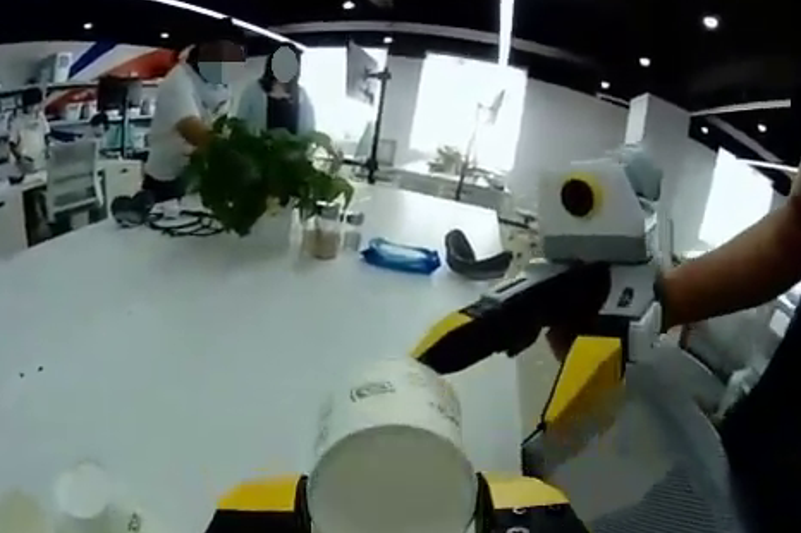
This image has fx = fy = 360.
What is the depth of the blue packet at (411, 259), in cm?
81.5
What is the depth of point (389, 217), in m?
1.284
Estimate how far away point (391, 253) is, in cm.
82.4
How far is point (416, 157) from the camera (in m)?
5.222
